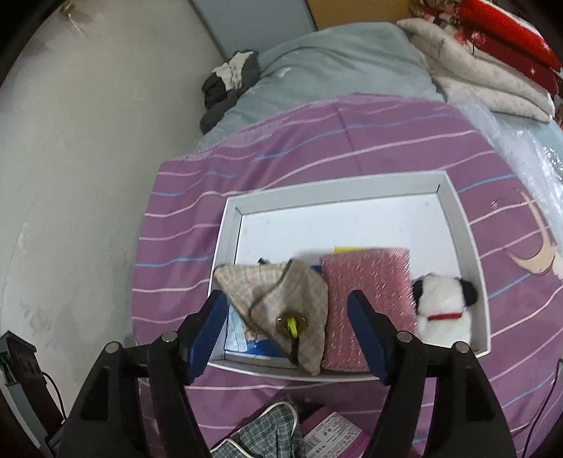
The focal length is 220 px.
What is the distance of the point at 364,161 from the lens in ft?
0.779

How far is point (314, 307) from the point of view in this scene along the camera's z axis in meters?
0.160

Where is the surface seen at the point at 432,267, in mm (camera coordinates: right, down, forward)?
(149, 31, 183)

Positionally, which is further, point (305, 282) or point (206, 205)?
point (206, 205)

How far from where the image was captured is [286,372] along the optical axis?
16.1 cm

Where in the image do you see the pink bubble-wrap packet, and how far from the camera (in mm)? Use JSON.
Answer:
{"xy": [378, 279], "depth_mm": 164}

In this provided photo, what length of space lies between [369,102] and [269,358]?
15.04 inches

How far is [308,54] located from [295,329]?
2.180 ft

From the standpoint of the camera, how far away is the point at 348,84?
40.0 centimetres

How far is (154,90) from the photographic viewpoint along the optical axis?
0.416 meters

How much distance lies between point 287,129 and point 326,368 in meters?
0.300

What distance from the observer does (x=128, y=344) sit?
332mm

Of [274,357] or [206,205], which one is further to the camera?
[206,205]

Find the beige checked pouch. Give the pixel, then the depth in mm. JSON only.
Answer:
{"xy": [278, 299], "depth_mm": 170}

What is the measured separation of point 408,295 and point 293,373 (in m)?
0.116

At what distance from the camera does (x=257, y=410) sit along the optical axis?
0.526 feet

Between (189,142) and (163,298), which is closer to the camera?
(163,298)

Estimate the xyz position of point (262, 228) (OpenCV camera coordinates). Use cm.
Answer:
(-3.0, -1.0, 26.8)

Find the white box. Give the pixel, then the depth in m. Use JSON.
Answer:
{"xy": [461, 226], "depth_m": 0.164}

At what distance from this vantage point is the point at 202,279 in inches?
9.48
